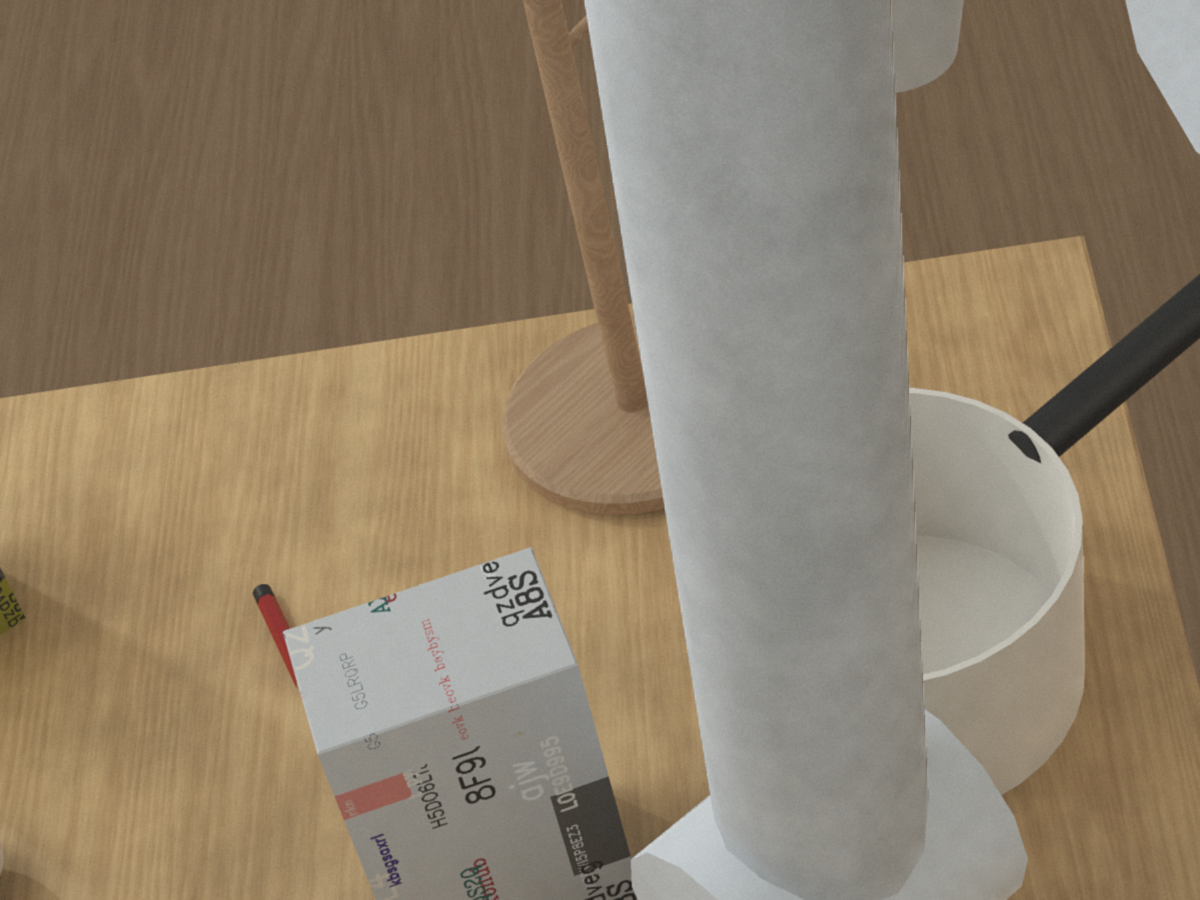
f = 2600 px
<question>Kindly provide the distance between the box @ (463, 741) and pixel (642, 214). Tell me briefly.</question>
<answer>That's roughly 0.355 m.</answer>
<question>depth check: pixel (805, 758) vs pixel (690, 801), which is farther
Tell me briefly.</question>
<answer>Pixel (690, 801) is the farther one.</answer>
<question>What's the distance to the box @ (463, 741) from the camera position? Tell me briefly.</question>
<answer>Around 0.993 m.</answer>
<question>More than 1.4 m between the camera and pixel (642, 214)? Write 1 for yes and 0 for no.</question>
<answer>0</answer>
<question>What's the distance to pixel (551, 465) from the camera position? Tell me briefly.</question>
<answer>Pixel (551, 465) sits about 1.268 m away.</answer>
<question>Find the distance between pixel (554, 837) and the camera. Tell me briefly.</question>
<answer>Roughly 1.047 m from the viewpoint.</answer>
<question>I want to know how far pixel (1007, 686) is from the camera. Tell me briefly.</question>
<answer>It's about 1.055 m away.</answer>
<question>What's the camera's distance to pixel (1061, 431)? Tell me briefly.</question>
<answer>Approximately 1.117 m.</answer>
